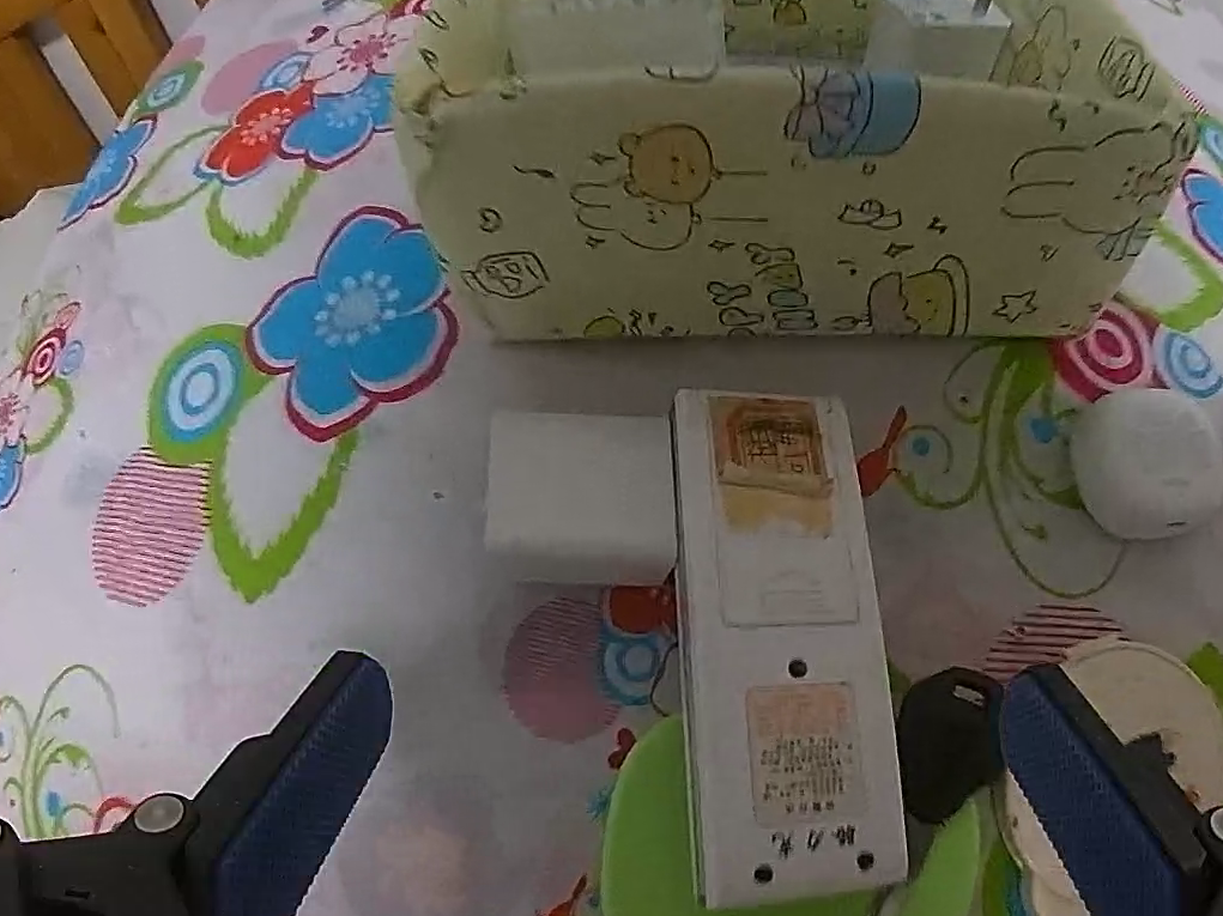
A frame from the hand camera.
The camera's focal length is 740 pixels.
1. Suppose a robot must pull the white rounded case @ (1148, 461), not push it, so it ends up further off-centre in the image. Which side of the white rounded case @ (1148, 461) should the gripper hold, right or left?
Right.
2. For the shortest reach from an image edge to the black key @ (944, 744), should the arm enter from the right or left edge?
Right.
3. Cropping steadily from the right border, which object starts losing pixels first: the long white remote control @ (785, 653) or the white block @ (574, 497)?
The long white remote control.
